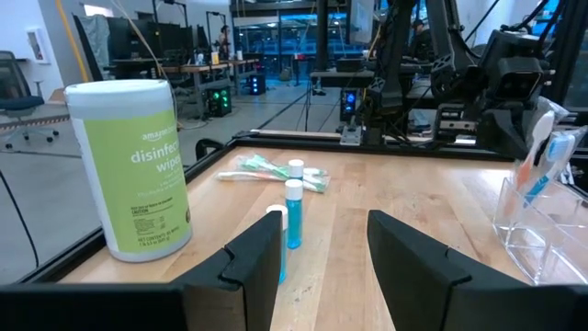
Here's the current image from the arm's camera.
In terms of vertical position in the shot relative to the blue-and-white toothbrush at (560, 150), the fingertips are further down.
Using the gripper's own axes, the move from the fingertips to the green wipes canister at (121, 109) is 20 centimeters left, 1 centimeter up and 22 centimeters forward.
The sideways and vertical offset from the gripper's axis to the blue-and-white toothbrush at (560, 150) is 28 centimeters right and 4 centimeters down.
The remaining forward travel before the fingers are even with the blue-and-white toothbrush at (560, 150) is 22 centimeters.
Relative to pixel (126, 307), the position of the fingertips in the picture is higher.
